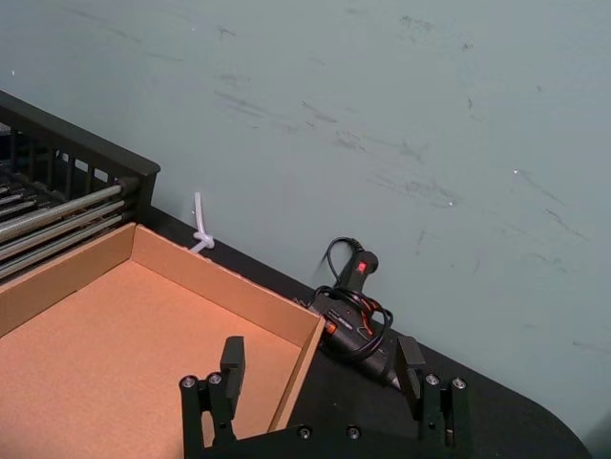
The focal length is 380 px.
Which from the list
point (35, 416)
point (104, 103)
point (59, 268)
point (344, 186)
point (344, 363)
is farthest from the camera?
point (104, 103)

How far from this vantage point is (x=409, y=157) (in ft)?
1.209

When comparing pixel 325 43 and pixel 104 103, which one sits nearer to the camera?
pixel 325 43

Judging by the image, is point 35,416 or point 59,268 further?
point 59,268

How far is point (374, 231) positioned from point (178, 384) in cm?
24.2

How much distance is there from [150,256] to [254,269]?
0.389ft

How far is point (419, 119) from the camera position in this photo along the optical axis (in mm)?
354

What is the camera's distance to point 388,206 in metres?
0.391

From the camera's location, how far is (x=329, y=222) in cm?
41.5

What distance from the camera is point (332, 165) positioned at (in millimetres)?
392

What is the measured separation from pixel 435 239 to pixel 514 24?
0.201 meters

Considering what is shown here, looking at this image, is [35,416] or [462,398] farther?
[35,416]

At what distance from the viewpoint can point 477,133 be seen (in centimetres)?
34.4

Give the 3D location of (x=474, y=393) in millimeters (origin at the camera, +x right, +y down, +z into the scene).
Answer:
(174, 164, 387)

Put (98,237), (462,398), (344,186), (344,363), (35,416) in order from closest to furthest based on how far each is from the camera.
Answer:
(462,398)
(35,416)
(98,237)
(344,363)
(344,186)

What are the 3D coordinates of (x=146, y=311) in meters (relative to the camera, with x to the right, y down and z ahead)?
(-0.137, 0.065, 0.318)

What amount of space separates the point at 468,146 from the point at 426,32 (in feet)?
0.357

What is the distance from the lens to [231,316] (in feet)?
1.144

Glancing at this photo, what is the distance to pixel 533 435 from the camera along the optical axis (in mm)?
362

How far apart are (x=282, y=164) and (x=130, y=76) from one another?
0.662 ft

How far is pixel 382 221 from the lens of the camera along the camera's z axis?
0.399m

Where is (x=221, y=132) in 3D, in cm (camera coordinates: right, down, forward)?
(-9.5, -11.3, 41.2)

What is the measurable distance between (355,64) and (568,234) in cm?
25.7
